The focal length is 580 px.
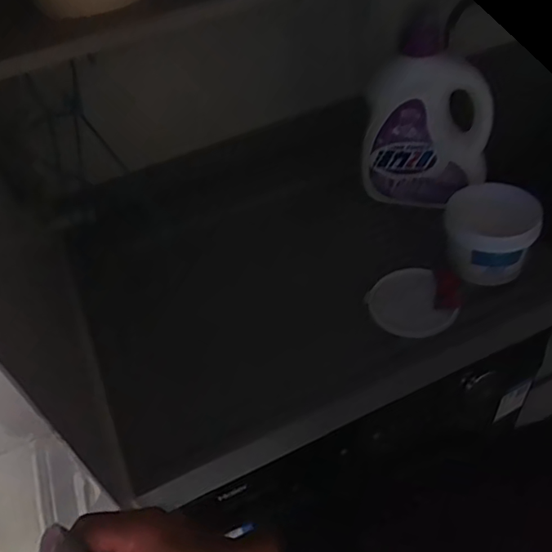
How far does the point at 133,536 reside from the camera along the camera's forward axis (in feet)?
1.349

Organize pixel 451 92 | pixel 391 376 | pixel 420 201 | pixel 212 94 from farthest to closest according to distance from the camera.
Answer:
pixel 212 94, pixel 420 201, pixel 451 92, pixel 391 376

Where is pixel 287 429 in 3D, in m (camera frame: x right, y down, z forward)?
(0.014, 0.193, 0.726)

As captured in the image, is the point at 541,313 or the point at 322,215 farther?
the point at 322,215

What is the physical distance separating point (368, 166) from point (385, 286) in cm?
22.1

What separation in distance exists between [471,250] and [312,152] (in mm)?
488

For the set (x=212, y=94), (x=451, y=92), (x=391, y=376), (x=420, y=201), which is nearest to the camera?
(x=391, y=376)

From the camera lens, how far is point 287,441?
0.727m

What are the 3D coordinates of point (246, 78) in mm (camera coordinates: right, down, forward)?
(-53, -349, 1025)

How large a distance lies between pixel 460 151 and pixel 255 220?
1.094ft

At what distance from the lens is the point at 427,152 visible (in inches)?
34.88

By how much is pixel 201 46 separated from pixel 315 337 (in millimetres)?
536

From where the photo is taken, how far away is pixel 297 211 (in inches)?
35.49

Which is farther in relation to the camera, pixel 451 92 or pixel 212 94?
pixel 212 94

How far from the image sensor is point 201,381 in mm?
832

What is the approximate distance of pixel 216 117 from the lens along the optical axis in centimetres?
122.1

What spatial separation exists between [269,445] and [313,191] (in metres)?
0.458

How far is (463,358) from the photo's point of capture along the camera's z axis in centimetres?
77.3

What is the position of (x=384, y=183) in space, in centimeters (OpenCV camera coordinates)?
(17.6, -15.1, 94.0)

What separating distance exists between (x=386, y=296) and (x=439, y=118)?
27.9 centimetres

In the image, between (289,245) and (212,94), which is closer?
(289,245)

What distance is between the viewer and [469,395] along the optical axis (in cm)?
85.9

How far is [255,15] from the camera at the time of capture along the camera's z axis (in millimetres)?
780
